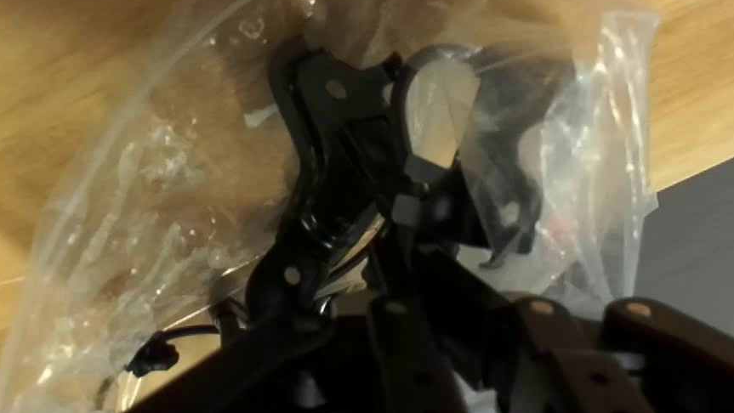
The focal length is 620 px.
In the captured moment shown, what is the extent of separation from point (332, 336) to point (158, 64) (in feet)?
0.301

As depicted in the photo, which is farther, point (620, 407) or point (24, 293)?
point (24, 293)

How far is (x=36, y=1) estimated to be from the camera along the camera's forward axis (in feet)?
0.454

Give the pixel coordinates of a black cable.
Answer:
[193,330]

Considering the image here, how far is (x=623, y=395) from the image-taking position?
95 mm

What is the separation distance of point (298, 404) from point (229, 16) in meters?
0.100

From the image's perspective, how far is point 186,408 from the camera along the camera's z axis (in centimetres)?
9.2

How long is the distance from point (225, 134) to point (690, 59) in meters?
0.187

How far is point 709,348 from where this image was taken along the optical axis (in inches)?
4.62

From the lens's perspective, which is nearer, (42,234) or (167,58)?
(167,58)

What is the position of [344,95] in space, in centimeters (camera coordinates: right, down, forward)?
(-0.6, -2.8, 16.1)

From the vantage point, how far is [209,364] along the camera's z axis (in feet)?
0.343

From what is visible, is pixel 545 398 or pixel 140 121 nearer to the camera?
pixel 545 398

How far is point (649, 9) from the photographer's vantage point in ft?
0.741

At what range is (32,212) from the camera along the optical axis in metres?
0.190

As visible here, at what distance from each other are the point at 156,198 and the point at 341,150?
7.9 centimetres

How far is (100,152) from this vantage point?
0.181 meters

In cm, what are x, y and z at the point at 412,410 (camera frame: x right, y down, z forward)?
(0.6, 2.9, 9.0)
